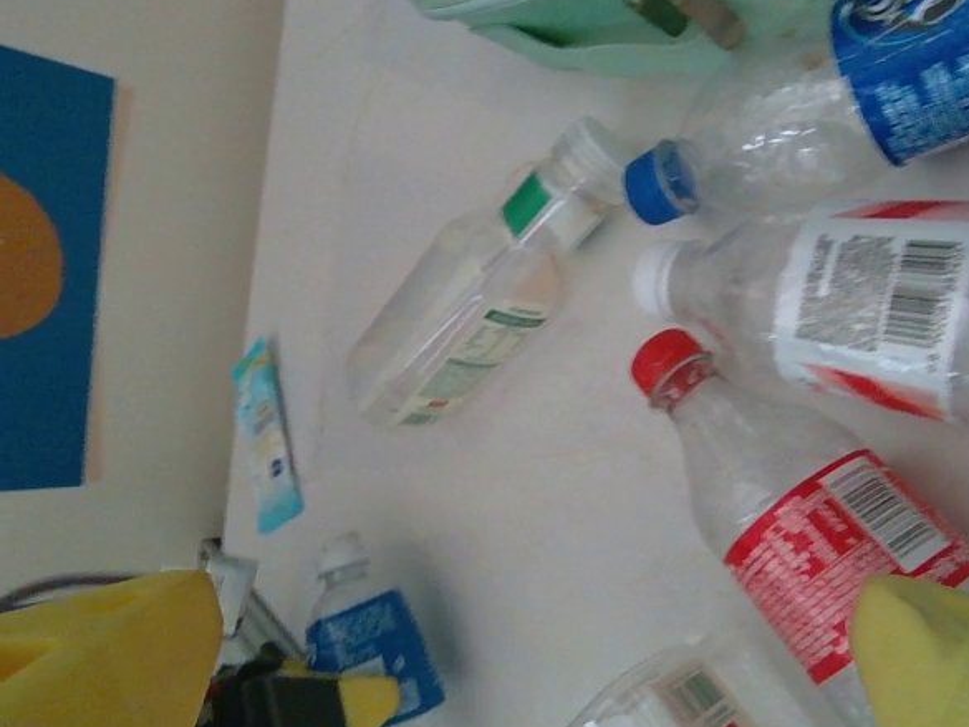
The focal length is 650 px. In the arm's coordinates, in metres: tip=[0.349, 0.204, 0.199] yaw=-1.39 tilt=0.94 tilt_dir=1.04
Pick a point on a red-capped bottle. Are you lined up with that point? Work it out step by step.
Red-capped bottle: at (812, 512)
Where the gripper would land if it went straight down: (871, 517)
Error right in the image ≈ -0.014 m
Error up in the image ≈ 0.001 m
Image right, in the arm's axes = (cos(yaw), sin(yaw)) = (cos(-1.39), sin(-1.39)) = (0.180, -0.984)
Image up, in the arm's axes = (-sin(yaw), cos(yaw)) = (0.984, 0.180)
Move = error right × image right + error up × image up = -0.014 × (0.180, -0.984) + 0.001 × (0.984, 0.180) = (-0.002, 0.014) m
Goal = tip + move = (0.349, 0.204) + (-0.002, 0.014) = (0.347, 0.218) m
Length of the move = √((-0.002)² + 0.014²) = 0.014 m
Lined up (within 0.02 m)? 0.014 < 0.02, so yes
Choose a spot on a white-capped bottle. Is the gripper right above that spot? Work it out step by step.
White-capped bottle: at (878, 313)
Where the gripper would land if it went straight down: (871, 517)
Error right in the image ≈ 0.008 m
Error up in the image ≈ 0.057 m
Image right, in the arm's axes = (cos(yaw), sin(yaw)) = (cos(-1.39), sin(-1.39)) = (0.180, -0.984)
Image up, in the arm's axes = (-sin(yaw), cos(yaw)) = (0.984, 0.180)
Move = error right × image right + error up × image up = 0.008 × (0.180, -0.984) + 0.057 × (0.984, 0.180) = (0.058, 0.002) m
Goal = tip + move = (0.349, 0.204) + (0.058, 0.002) = (0.407, 0.206) m
Length of the move = √(0.058² + 0.002²) = 0.058 m
Lined up (within 0.02 m)? 0.058 ≥ 0.02, so no
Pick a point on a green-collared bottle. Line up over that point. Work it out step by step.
Green-collared bottle: at (481, 305)
Where the gripper would land if it went straight down: (871, 517)
Error right in the image ≈ -0.175 m
Error up in the image ≈ 0.085 m
Image right, in the arm's axes = (cos(yaw), sin(yaw)) = (cos(-1.39), sin(-1.39)) = (0.180, -0.984)
Image up, in the arm's axes = (-sin(yaw), cos(yaw)) = (0.984, 0.180)
Move = error right × image right + error up × image up = -0.175 × (0.180, -0.984) + 0.085 × (0.984, 0.180) = (0.052, 0.188) m
Goal = tip + move = (0.349, 0.204) + (0.052, 0.188) = (0.401, 0.392) m
Length of the move = √(0.052² + 0.188²) = 0.195 m
Lined up before moving (within 0.02 m)? 0.195 ≥ 0.02, so no
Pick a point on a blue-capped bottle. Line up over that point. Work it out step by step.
Blue-capped bottle: at (862, 65)
Where the gripper would land if it went straight down: (871, 517)
Error right in the image ≈ 0.006 m
Error up in the image ≈ 0.131 m
Image right, in the arm's axes = (cos(yaw), sin(yaw)) = (cos(-1.39), sin(-1.39)) = (0.180, -0.984)
Image up, in the arm's axes = (-sin(yaw), cos(yaw)) = (0.984, 0.180)
Move = error right × image right + error up × image up = 0.006 × (0.180, -0.984) + 0.131 × (0.984, 0.180) = (0.130, 0.018) m
Goal = tip + move = (0.349, 0.204) + (0.130, 0.018) = (0.479, 0.222) m
Length of the move = √(0.130² + 0.018²) = 0.131 m
Lined up before moving (within 0.02 m)? 0.131 ≥ 0.02, so no
